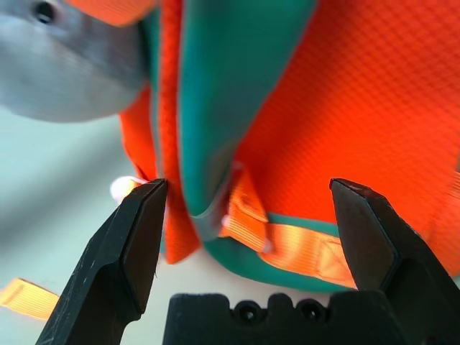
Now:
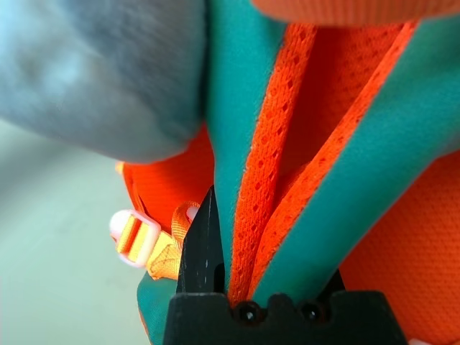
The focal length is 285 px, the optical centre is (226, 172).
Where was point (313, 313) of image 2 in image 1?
on the gripper
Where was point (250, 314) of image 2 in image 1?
on the gripper
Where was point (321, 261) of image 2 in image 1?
out of view
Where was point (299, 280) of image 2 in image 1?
out of view
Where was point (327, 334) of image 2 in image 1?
on the gripper
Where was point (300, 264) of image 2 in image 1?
out of view
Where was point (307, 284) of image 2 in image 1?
out of view
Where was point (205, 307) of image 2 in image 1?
on the gripper
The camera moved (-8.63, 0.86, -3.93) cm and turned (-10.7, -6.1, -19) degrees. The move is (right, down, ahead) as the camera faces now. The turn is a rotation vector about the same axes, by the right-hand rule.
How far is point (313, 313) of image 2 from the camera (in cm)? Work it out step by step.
In image 1: it moves with the camera, so can't triangulate
Depth ≈ 6.4 cm
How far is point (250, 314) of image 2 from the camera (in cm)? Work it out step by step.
In image 1: it moves with the camera, so can't triangulate
Depth ≈ 6.3 cm
